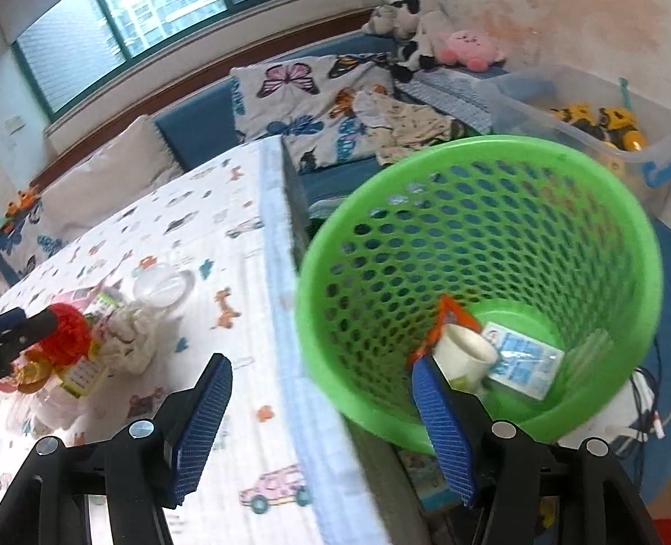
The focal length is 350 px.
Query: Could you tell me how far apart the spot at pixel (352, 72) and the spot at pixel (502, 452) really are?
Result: About 49.5 in.
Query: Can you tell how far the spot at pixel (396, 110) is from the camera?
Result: About 40.2 in.
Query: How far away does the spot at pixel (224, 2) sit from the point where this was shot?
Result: About 58.2 in.
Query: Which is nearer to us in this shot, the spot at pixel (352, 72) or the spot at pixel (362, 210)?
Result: The spot at pixel (362, 210).
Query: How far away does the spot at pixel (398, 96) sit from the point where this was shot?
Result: About 45.3 in.
